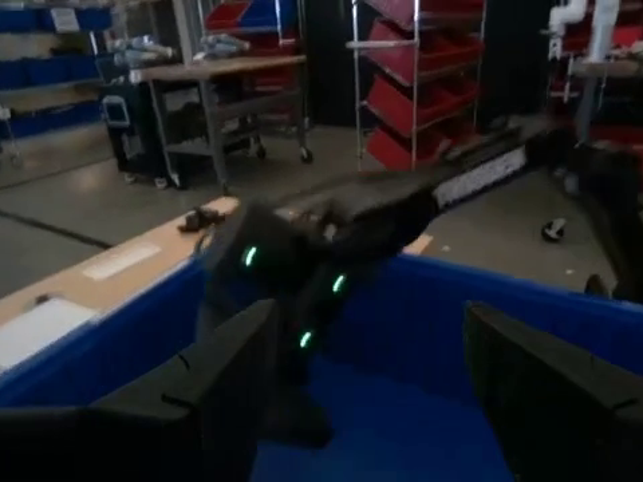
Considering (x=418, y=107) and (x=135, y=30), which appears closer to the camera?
(x=418, y=107)

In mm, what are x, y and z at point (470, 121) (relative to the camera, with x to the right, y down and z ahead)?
(1240, -993, 3554)

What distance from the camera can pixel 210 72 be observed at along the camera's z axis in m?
3.272

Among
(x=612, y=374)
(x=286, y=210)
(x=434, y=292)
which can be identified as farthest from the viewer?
(x=434, y=292)

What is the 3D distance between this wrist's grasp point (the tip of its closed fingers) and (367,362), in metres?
0.516

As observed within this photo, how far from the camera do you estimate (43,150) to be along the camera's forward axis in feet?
16.731

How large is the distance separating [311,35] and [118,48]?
83.10 inches

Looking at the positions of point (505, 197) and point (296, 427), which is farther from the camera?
point (505, 197)

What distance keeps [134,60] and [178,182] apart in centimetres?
101.1

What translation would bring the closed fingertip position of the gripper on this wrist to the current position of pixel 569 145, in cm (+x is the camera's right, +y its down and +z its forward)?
(22.2, -11.1, 29.3)

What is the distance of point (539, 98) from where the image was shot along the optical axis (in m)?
3.719

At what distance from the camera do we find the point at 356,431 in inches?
20.84

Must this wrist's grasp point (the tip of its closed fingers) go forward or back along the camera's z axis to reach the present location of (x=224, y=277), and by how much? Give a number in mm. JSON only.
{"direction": "forward", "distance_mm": 252}

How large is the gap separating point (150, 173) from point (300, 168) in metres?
1.316

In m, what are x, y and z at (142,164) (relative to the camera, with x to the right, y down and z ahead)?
(-1.576, -0.679, 3.875)

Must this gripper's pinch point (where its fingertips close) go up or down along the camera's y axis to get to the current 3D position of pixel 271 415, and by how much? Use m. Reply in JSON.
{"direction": "down", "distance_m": 0.115}

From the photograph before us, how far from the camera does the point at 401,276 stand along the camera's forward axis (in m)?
0.524

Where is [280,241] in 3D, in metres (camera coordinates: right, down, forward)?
(-0.034, 0.001, 0.368)

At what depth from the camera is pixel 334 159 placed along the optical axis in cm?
411.4

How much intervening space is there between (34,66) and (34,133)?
2.392ft

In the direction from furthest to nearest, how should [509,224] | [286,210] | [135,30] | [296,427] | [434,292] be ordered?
1. [135,30]
2. [509,224]
3. [434,292]
4. [286,210]
5. [296,427]

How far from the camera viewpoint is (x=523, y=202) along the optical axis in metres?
3.067

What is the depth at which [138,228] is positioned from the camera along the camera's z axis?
3.067m

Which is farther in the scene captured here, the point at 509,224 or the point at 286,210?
the point at 509,224

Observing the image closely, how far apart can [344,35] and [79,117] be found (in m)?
3.406

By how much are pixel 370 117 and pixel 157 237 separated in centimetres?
281.8

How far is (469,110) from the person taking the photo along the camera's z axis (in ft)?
11.507
